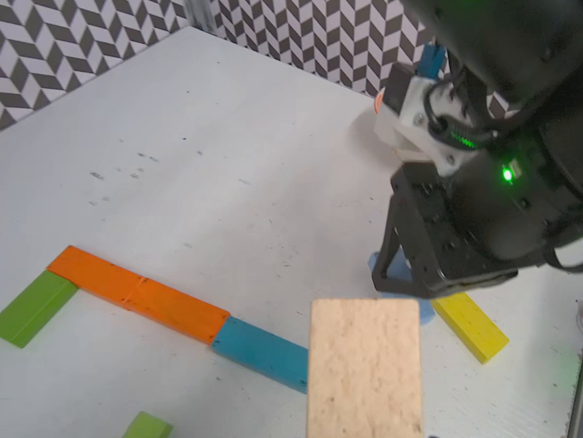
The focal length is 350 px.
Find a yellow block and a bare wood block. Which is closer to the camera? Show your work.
Yellow block: pixel (473, 326), depth ≈ 30.6 cm
Bare wood block: pixel (364, 383), depth ≈ 9.0 cm
Comparison: 9.0 < 30.6
Closer to the camera: bare wood block
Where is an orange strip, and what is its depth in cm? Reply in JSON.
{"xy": [160, 302], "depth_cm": 30.7}
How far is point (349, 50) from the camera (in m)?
0.55
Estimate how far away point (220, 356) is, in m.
0.30
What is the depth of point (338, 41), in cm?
54.7
